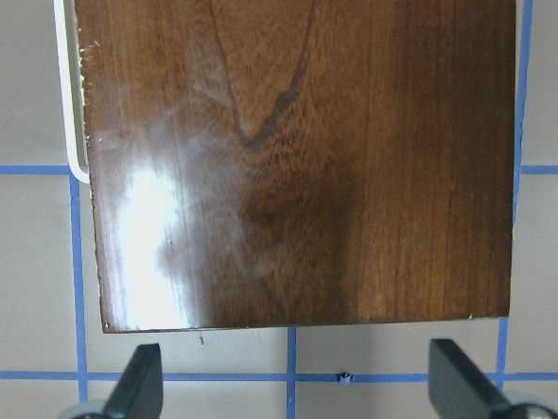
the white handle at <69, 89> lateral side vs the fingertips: Left
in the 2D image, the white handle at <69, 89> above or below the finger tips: Above
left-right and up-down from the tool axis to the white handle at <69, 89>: 14.9 centimetres left; 11.4 centimetres up
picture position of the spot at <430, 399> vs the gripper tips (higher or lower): Lower
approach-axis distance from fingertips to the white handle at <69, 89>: 16.8 centimetres
